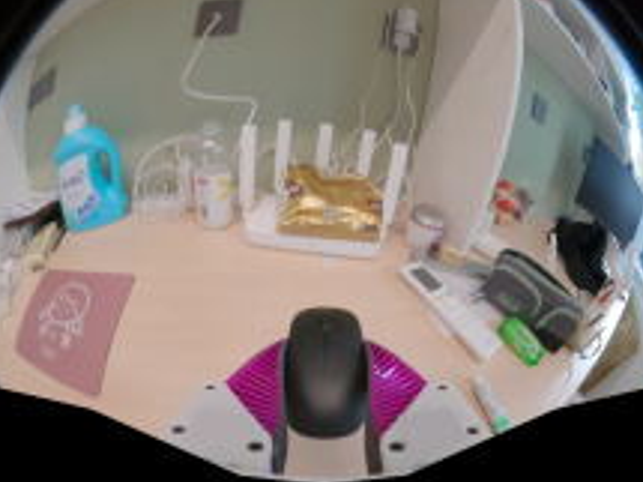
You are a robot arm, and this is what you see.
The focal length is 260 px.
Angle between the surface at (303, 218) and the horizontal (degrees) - 54 degrees
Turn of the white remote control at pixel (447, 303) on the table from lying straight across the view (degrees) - 57 degrees
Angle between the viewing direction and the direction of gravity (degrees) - 56 degrees
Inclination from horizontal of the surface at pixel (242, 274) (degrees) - 0 degrees
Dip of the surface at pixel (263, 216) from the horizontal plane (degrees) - 3 degrees
